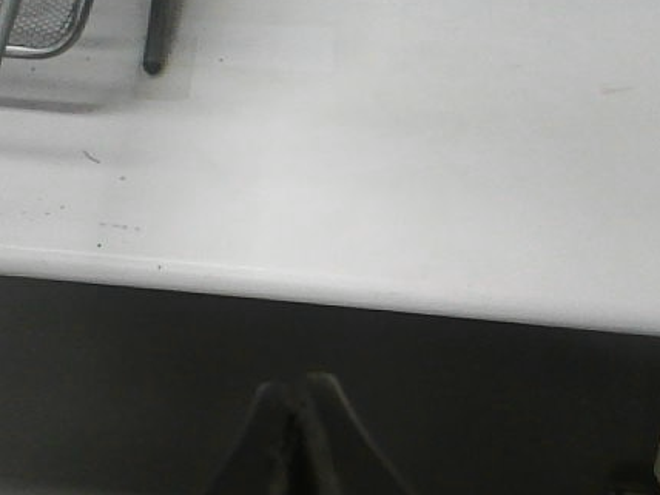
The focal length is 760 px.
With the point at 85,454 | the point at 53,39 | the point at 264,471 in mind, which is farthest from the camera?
the point at 85,454

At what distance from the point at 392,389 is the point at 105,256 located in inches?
29.97

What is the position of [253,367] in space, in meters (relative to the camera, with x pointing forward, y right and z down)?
(1.084, -0.109, 0.172)

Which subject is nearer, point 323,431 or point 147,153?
point 323,431

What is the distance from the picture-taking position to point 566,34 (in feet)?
1.367

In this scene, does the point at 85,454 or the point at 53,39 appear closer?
the point at 53,39

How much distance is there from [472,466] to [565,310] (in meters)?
0.729

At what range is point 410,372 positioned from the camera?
42.47 inches

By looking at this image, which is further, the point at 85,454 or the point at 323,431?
the point at 85,454

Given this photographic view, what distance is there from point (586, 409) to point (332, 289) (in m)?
0.808

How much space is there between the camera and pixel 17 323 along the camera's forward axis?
3.636 ft

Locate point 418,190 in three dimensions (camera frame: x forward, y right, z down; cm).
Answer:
(37.8, 4.4, -2.8)

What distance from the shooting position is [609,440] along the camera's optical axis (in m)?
1.045

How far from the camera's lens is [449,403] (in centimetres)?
106.3

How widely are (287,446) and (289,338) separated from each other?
3.330 feet

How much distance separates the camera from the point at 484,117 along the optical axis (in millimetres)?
395

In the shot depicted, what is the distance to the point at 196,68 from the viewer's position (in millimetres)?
401

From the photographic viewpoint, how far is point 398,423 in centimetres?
105.4

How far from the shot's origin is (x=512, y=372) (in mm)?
1079

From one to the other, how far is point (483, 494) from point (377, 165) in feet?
2.484

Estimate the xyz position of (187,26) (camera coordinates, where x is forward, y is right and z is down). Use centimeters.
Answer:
(41.2, -7.8, -12.1)

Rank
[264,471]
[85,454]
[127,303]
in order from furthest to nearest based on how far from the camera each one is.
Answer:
[127,303]
[85,454]
[264,471]

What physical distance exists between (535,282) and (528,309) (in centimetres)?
1.3
